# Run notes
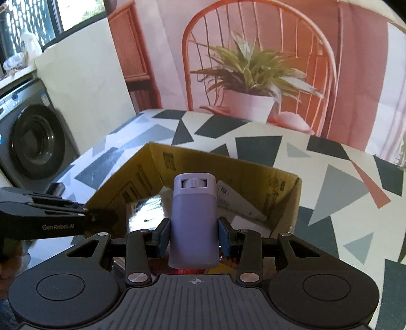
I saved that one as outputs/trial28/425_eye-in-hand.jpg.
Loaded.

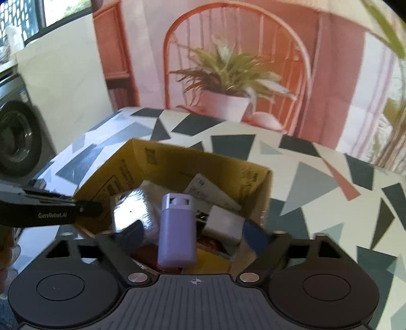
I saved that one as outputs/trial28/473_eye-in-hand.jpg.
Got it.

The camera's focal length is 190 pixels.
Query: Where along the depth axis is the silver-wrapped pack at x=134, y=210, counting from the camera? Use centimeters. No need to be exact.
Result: 23
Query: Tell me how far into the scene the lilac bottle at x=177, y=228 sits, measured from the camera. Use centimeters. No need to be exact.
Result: 21
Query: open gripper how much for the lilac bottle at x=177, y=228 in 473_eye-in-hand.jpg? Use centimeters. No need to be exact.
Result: 4
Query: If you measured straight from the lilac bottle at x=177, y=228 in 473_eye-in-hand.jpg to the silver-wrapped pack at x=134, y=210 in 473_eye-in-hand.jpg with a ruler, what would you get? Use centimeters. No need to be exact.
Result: 6
